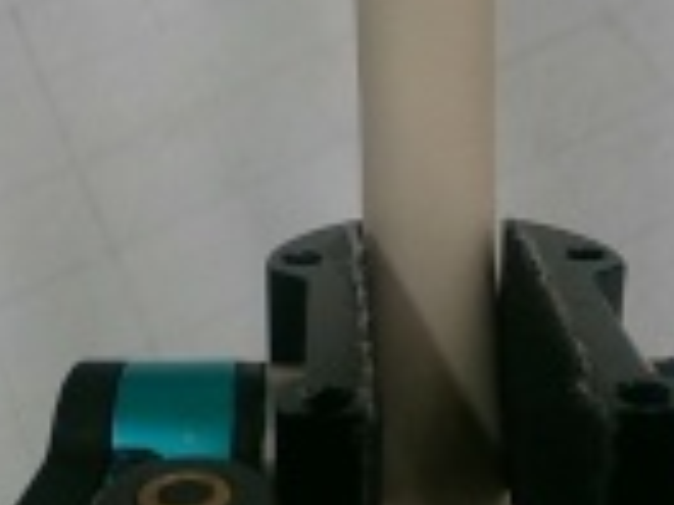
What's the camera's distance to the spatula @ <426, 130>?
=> 10.0 cm
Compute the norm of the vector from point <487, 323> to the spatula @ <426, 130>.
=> 2.2 cm
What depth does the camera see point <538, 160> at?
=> 17.9 cm
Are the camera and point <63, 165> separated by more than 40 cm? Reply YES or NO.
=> NO
